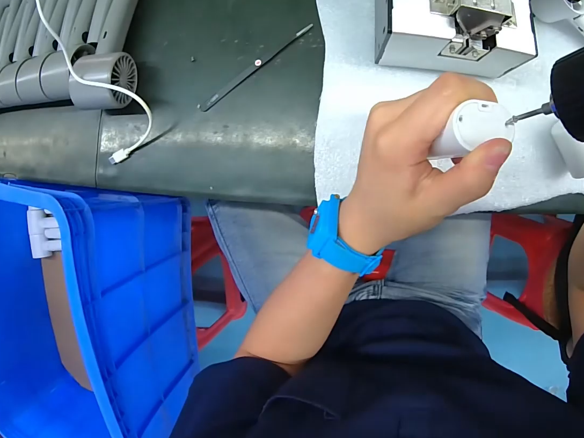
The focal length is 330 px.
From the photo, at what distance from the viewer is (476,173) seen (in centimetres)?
12.5

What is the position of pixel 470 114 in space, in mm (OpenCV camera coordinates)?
(76, -44, 123)

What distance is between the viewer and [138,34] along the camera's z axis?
298 millimetres

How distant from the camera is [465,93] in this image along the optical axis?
0.122 m

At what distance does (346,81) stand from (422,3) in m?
0.100

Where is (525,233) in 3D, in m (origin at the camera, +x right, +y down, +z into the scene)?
(0.723, 0.067, 0.856)

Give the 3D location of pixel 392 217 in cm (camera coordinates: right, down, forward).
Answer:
(5.4, 0.0, 17.2)

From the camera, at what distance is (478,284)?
45.9cm

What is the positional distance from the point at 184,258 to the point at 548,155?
0.597m

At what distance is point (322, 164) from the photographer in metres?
0.285

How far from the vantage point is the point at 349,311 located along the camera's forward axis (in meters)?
0.421

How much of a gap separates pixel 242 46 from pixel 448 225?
37.9 cm

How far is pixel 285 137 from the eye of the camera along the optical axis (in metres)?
0.293

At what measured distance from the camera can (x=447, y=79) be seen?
12.3cm

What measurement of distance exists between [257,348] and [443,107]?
27.2cm

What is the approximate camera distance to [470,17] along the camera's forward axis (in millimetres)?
175
